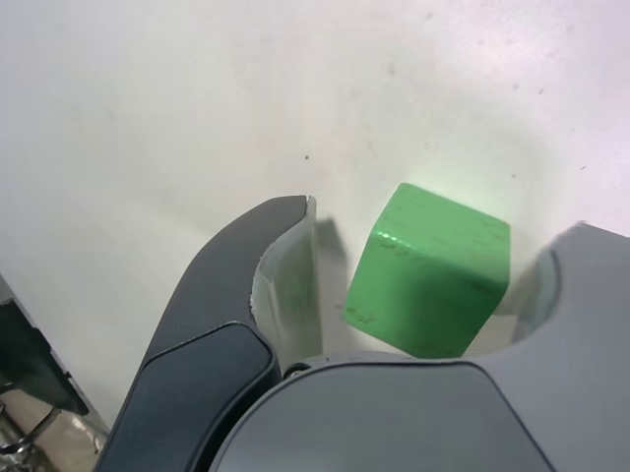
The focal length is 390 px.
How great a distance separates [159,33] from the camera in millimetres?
152

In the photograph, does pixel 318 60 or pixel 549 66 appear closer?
pixel 549 66

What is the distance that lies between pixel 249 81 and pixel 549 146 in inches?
4.18

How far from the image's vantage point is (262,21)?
13.3cm

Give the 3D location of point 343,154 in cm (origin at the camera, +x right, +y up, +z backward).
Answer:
(1.2, 3.1, -14.6)

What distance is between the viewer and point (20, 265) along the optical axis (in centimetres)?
30.3

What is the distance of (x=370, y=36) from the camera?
12.2cm

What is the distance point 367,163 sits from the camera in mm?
144

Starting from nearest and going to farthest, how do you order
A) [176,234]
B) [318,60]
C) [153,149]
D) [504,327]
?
[318,60], [504,327], [153,149], [176,234]

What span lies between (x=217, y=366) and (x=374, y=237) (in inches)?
2.45

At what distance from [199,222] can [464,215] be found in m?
0.128

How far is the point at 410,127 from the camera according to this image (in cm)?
13.1

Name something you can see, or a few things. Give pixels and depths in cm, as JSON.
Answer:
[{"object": "green cube", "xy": [429, 271], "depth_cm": 11.0}]

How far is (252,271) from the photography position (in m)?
0.085

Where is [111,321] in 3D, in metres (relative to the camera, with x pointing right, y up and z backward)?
(-0.150, -0.063, -0.286)

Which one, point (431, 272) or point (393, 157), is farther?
point (393, 157)

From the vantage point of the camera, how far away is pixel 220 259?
9.1cm

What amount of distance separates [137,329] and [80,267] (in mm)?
59
